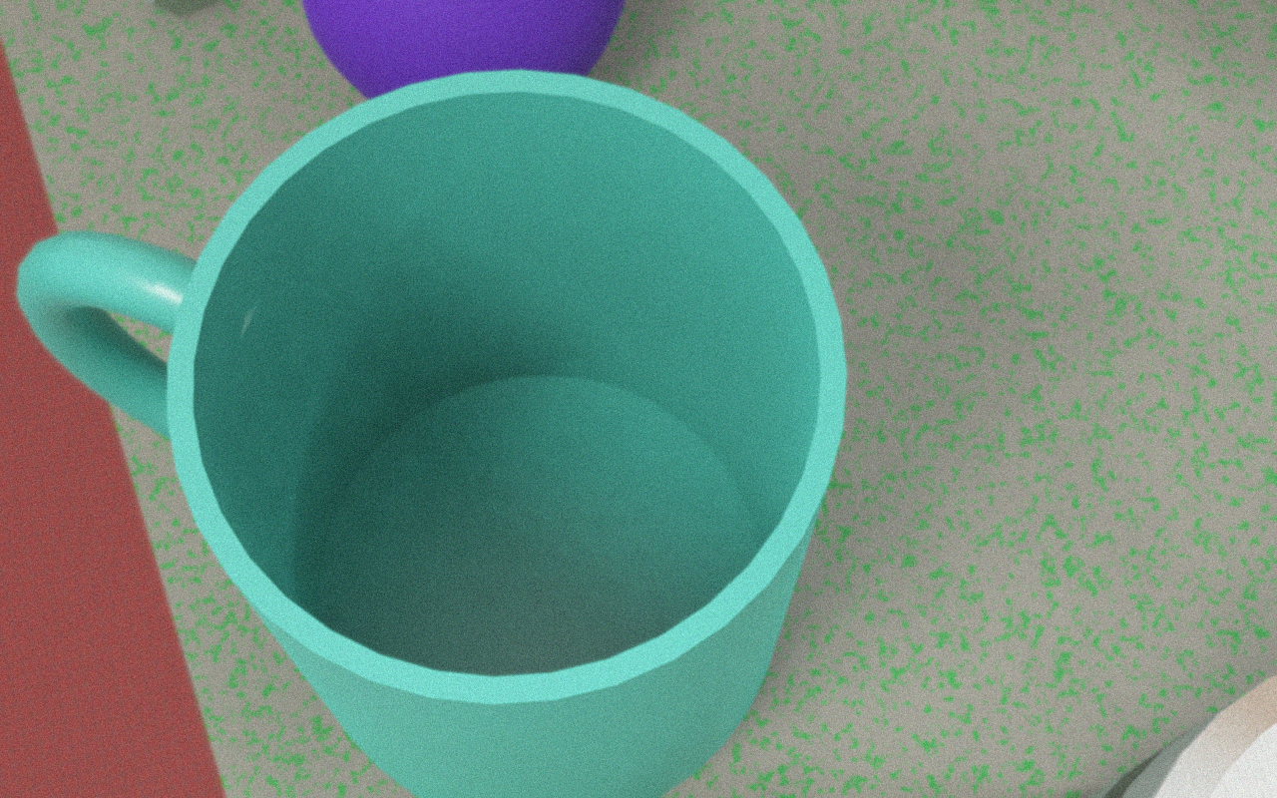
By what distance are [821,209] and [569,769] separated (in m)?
0.129

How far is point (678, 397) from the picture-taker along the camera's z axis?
12.18 inches

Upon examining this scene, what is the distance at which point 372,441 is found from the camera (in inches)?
12.29

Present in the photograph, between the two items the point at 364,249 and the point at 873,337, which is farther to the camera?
the point at 873,337

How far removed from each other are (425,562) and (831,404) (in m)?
0.112

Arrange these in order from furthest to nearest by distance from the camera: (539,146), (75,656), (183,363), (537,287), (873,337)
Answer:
(75,656) > (873,337) > (537,287) > (539,146) > (183,363)

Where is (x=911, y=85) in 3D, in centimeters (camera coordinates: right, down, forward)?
(5.0, -5.8, 34.6)

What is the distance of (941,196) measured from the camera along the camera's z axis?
0.339 meters

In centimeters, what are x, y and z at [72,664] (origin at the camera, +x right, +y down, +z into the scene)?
(-33.4, 15.7, 110.8)

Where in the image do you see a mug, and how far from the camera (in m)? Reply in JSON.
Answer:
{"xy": [492, 422], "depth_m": 0.319}

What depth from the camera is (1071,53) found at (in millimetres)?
349

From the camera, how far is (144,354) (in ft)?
0.931

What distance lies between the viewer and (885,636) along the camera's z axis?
0.310 metres

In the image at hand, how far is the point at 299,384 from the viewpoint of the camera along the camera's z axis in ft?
0.879

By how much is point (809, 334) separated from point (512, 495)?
0.100 m

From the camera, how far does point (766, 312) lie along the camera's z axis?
0.247 meters

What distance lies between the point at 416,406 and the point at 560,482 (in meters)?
0.027

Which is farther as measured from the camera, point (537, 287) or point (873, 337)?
point (873, 337)
